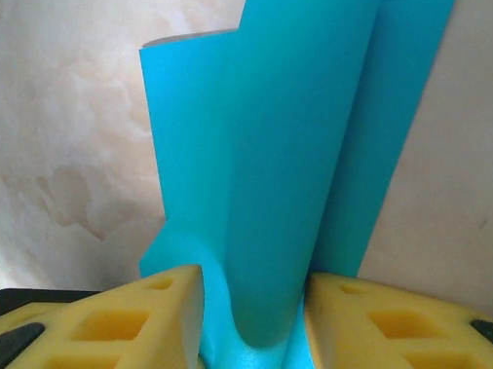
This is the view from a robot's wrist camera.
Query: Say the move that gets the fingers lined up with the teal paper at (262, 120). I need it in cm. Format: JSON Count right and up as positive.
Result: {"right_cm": -0.1, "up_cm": 4.3}
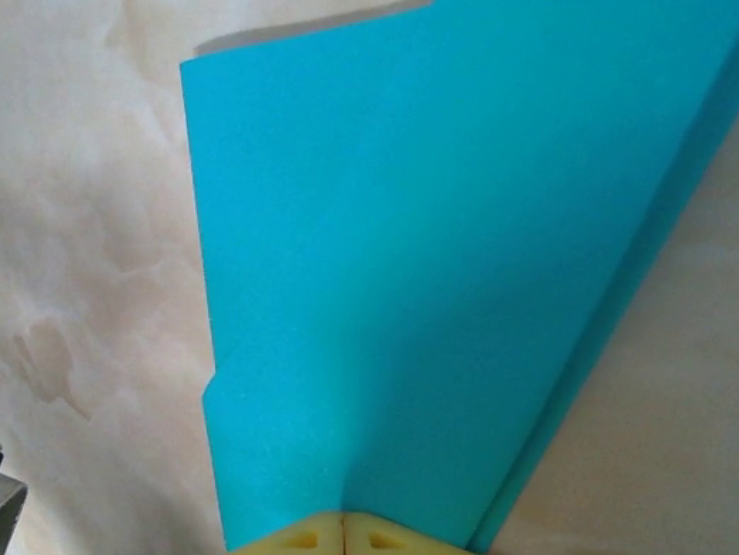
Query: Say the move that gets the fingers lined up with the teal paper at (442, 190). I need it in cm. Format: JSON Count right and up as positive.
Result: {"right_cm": 1.1, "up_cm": 5.9}
